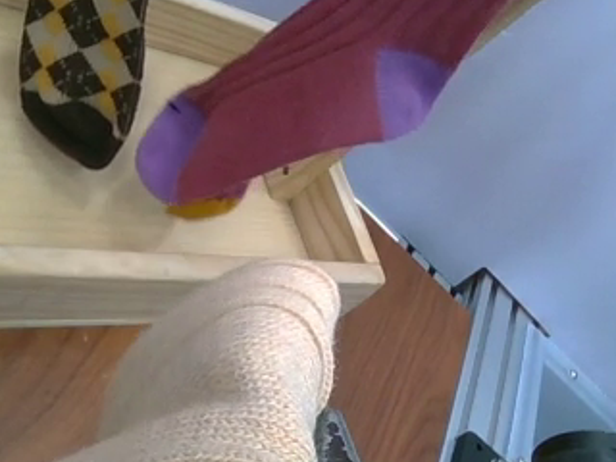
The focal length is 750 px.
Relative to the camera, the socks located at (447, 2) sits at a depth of 31.1 centimetres.
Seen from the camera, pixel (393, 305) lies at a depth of 60.4 centimetres.
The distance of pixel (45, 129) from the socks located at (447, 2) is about 24.5 centimetres.
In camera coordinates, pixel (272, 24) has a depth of 60.6 centimetres.
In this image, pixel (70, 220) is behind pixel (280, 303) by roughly 30.3 centimetres.
